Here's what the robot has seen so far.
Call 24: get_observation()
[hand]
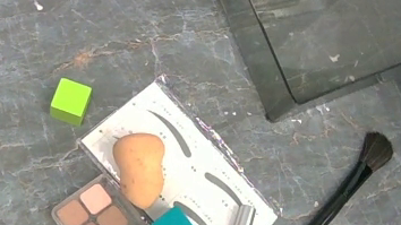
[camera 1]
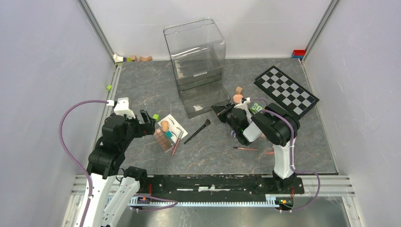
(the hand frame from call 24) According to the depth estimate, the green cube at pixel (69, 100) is 36.4 cm from the camera.
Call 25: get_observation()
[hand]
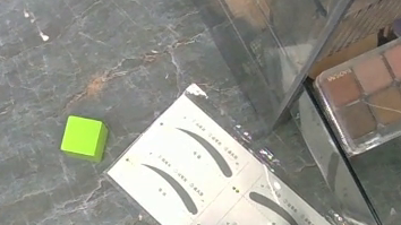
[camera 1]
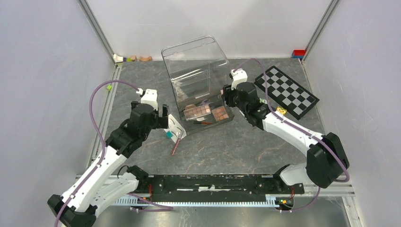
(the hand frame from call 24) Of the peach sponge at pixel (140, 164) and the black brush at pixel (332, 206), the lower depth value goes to the peach sponge.
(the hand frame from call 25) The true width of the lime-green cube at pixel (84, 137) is 3.0 cm.
